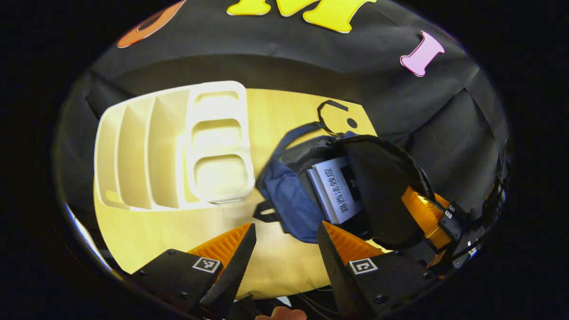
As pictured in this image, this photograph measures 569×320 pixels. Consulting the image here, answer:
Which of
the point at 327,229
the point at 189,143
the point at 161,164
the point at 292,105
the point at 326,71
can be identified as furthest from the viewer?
the point at 292,105

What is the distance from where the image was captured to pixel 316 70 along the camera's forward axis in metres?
0.420

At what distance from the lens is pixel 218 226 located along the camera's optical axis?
30.2 centimetres

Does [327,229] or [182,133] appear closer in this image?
[327,229]

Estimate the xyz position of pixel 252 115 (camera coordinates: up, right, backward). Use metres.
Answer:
(0.162, -0.104, -0.456)

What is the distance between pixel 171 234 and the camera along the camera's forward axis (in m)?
0.253

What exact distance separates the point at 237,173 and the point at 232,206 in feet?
0.494

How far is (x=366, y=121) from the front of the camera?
0.635m

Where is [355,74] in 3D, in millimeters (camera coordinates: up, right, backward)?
(359, 255, -419)

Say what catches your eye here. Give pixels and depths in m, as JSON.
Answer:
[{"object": "blue schoolbag", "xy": [289, 205], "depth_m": 0.356}, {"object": "white bookshelf", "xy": [174, 148], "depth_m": 0.337}, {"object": "wooden table", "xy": [279, 272], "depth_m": 0.290}]

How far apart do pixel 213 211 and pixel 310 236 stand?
25.5cm

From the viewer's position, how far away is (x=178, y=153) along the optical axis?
1.116 ft

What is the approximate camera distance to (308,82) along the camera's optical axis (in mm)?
495

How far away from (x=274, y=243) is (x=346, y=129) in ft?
1.729

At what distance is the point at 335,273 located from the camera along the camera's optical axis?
0.067 meters

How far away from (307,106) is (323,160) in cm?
27.2

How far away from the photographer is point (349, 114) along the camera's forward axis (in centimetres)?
61.5

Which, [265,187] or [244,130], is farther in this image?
[265,187]
